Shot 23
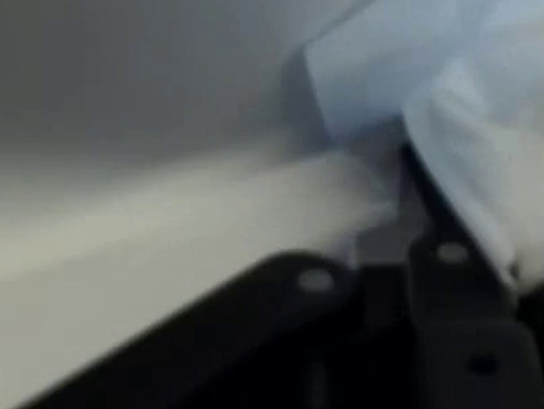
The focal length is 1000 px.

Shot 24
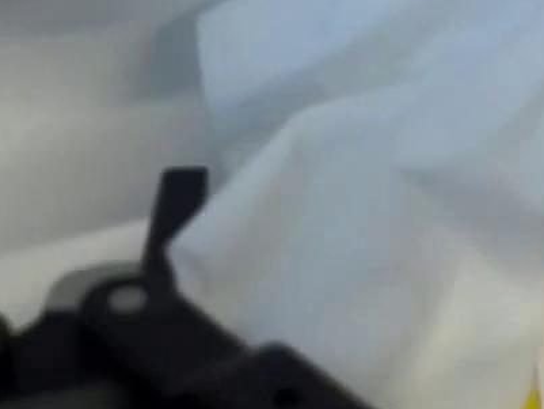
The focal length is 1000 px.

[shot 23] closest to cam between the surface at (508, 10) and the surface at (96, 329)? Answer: the surface at (508, 10)
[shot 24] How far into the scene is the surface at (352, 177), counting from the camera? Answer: about 0.153 m
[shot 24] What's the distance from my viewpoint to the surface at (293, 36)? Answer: about 0.166 m
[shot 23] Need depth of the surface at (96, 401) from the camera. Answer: about 0.101 m
